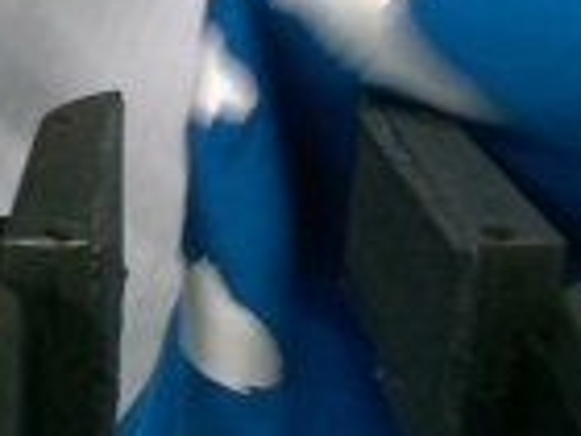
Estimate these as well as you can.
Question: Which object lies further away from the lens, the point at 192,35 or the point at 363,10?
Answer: point at 192,35

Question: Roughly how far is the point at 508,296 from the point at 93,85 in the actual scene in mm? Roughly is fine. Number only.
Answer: 127

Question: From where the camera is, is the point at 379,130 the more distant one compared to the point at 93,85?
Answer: No

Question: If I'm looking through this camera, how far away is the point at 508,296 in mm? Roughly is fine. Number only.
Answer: 73

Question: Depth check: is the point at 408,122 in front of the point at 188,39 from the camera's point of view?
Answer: Yes

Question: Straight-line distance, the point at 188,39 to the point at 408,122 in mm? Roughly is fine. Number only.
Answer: 106

